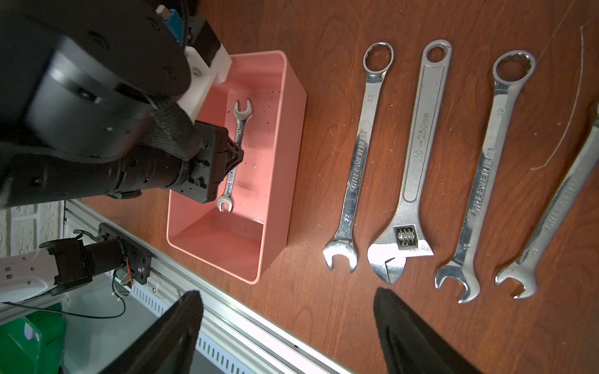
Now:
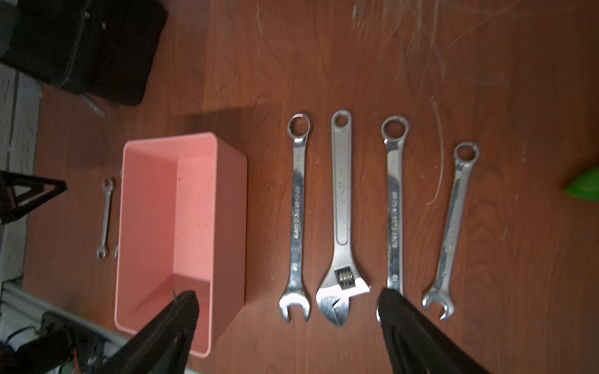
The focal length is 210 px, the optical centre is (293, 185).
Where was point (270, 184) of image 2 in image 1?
[330, 126]
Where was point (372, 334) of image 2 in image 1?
[423, 298]
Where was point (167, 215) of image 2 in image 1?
hidden
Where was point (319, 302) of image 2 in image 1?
[370, 257]
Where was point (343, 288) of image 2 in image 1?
[400, 247]
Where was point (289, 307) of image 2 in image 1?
[334, 256]
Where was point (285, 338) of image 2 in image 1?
[326, 284]
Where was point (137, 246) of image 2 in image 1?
hidden
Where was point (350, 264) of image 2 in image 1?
[414, 223]
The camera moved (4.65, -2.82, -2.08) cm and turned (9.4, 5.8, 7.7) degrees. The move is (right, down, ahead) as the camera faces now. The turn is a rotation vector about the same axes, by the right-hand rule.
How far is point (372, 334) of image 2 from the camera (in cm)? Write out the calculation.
In image 1: (423, 298)
Lens distortion: small, but non-square pixels can throw off triangulation
Depth by eye ~ 25.1 cm
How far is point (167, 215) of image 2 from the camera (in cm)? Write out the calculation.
In image 1: hidden, so can't triangulate
Depth by eye ~ 33.6 cm
